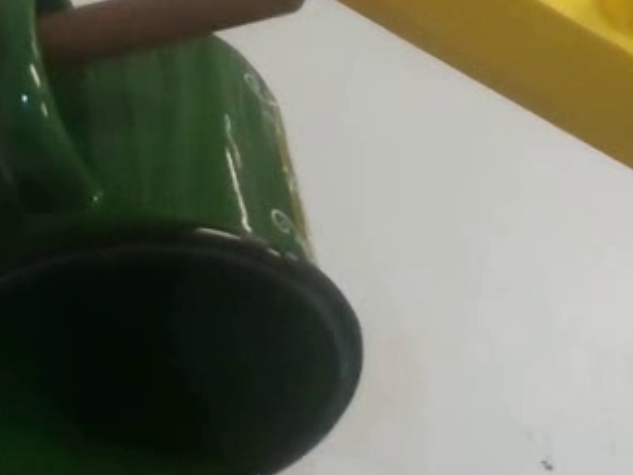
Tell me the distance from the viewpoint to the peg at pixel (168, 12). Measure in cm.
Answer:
20
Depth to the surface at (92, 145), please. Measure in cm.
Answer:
22
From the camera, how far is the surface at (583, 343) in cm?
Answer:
59
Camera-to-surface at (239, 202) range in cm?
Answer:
22
